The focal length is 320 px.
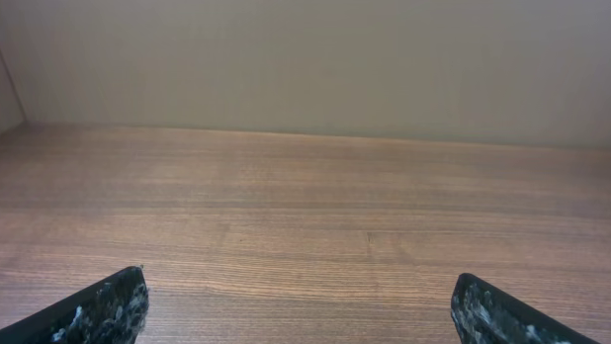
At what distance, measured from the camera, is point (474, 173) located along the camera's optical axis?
52.3 centimetres

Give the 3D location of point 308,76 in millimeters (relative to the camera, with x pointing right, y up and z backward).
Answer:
(6, 174, -586)

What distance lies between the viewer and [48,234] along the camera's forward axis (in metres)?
0.353

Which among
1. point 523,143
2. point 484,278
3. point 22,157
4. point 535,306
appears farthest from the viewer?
point 523,143

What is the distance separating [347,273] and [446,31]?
453 mm

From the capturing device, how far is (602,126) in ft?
2.029

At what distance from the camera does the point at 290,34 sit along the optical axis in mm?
552

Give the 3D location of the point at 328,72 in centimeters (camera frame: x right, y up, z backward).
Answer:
(4.2, 18.0, -58.3)

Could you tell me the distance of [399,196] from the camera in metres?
0.454

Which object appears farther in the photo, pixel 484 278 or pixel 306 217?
pixel 306 217

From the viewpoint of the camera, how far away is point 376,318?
0.281m

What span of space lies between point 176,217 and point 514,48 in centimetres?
61.1

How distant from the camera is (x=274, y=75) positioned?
1.928ft

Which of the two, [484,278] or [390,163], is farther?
[390,163]

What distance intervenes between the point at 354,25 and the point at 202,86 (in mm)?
296

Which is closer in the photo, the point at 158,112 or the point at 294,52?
the point at 294,52

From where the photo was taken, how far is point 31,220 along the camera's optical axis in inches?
14.61

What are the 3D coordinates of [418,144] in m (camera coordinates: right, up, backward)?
(0.215, 0.052, -0.610)

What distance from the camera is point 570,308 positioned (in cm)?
29.9

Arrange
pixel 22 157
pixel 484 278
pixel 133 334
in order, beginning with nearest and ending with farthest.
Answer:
pixel 133 334
pixel 484 278
pixel 22 157

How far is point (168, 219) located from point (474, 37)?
0.564 m

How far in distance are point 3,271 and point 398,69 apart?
23.79 inches

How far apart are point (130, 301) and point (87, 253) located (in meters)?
0.307
